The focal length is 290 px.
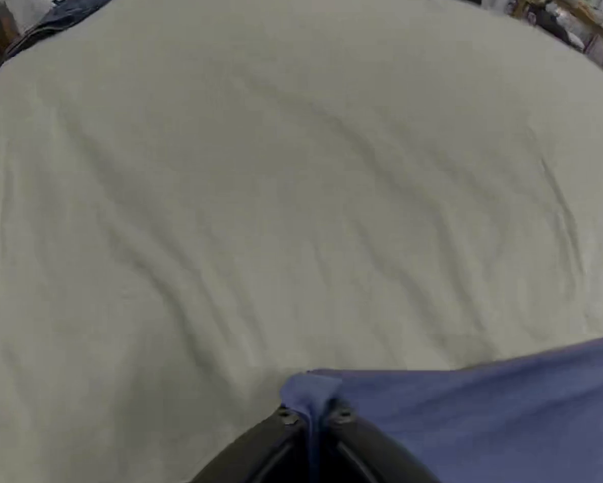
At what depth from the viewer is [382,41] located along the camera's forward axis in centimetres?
28.9

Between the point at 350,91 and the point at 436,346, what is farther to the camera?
the point at 350,91

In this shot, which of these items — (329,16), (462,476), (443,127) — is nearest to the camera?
(462,476)

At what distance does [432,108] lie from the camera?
0.23 m

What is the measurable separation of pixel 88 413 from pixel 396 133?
10.74 inches

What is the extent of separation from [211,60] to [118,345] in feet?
0.86

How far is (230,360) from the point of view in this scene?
130mm

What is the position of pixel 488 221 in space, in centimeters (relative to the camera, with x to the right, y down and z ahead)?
(13.1, -1.7, 17.7)

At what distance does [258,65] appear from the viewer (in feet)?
0.79

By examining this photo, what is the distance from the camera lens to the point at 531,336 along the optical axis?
143mm

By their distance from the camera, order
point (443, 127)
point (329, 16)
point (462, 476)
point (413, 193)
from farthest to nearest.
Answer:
point (329, 16) → point (443, 127) → point (413, 193) → point (462, 476)

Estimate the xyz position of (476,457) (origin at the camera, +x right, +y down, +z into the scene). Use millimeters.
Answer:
(100, 121, 113)

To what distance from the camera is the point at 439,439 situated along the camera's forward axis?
11.8cm

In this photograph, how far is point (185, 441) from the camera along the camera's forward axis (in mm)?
110

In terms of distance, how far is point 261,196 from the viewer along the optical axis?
172 millimetres

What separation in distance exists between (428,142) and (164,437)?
25.9 centimetres

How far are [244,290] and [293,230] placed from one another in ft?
0.14

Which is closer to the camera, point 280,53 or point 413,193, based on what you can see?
point 413,193

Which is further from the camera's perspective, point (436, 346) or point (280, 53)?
point (280, 53)

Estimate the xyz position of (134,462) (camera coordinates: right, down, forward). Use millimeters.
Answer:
(-86, 109, 101)

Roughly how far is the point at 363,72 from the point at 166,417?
30.8 centimetres

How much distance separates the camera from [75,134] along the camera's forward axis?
0.20 meters

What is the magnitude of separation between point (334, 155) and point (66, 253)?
0.620 ft
